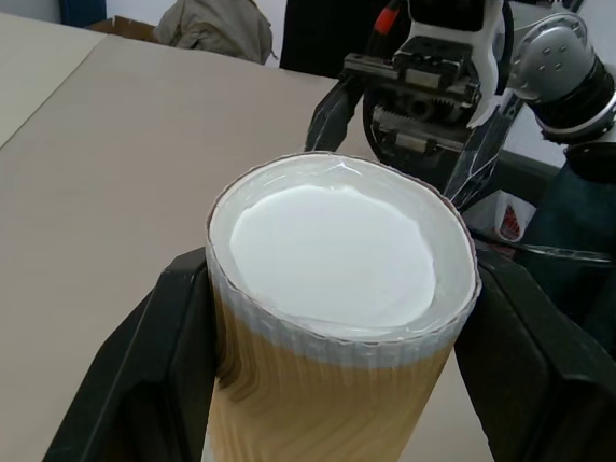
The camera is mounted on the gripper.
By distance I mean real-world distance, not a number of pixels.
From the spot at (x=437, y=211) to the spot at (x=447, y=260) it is 0.015 m.
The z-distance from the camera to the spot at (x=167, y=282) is 0.076 m.
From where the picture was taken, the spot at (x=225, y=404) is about 0.085 m away.
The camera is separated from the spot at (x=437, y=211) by 0.095 m.
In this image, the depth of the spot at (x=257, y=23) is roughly 1.151 m.
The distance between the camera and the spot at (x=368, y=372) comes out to 0.068 m.
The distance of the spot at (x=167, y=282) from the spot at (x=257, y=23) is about 1.225 m.
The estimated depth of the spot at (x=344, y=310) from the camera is 0.072 m.
